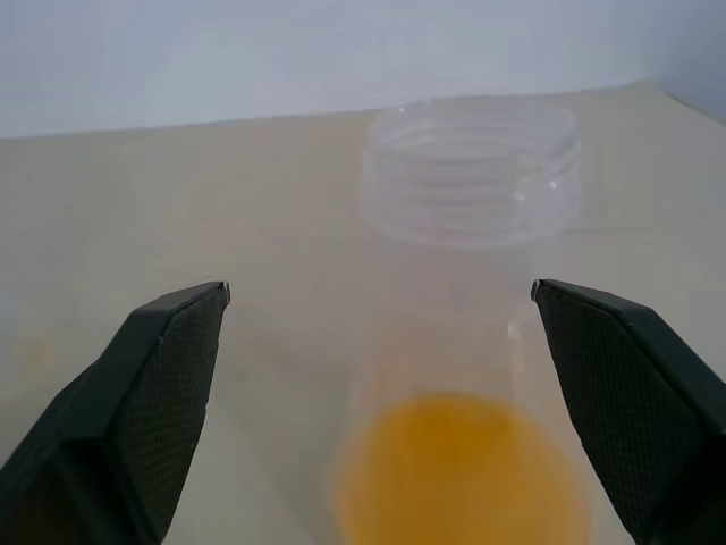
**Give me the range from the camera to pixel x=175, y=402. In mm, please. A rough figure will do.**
The estimated depth of pixel x=175, y=402 from the camera is 71 millimetres.

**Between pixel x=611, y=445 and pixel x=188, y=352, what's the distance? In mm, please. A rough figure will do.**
From pixel x=611, y=445 to pixel x=188, y=352 it is 72 millimetres.

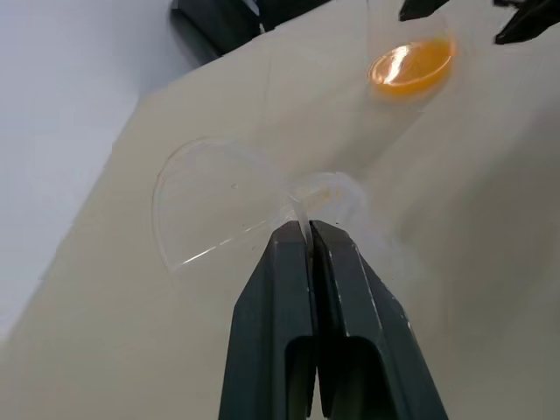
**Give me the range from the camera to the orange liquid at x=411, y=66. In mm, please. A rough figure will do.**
The estimated depth of the orange liquid at x=411, y=66 from the camera is 390 millimetres.

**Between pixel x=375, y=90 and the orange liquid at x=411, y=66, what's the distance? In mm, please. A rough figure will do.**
From pixel x=375, y=90 to the orange liquid at x=411, y=66 it is 46 millimetres.

